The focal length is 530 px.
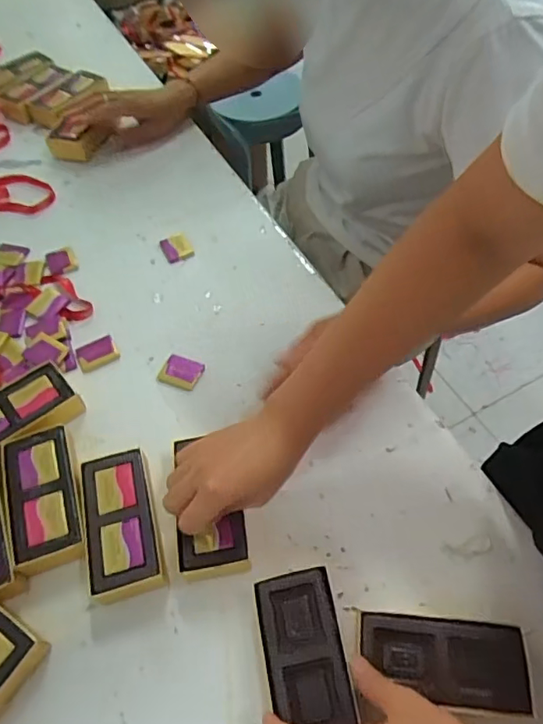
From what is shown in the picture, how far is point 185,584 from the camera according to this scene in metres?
0.429

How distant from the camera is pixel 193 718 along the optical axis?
38.0cm

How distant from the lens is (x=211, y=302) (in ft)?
1.950

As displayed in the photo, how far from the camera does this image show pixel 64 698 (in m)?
0.386

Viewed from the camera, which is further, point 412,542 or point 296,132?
point 296,132

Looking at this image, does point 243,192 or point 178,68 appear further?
point 178,68

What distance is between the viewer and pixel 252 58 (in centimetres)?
166.2

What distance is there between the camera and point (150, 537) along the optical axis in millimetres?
425

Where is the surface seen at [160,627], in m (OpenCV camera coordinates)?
(-0.087, 0.207, 0.412)

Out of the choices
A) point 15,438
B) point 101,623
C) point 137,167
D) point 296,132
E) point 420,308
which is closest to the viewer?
point 420,308

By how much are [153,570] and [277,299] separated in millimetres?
318

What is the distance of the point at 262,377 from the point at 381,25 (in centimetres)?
35.8

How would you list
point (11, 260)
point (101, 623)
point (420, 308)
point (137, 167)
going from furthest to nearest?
point (137, 167) → point (11, 260) → point (101, 623) → point (420, 308)

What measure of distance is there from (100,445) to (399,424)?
0.932ft

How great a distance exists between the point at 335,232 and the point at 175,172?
235mm

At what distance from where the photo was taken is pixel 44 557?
1.363 ft

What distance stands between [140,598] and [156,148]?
1.980 feet

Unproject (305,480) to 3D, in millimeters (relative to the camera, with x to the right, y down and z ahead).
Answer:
(30, 106, 474)

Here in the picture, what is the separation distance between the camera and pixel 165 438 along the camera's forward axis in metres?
0.509

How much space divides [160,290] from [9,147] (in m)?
0.396

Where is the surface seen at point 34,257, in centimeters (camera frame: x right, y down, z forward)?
(-29.1, -12.9, 65.1)

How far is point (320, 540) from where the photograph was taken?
1.460 feet

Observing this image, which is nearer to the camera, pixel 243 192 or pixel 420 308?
pixel 420 308
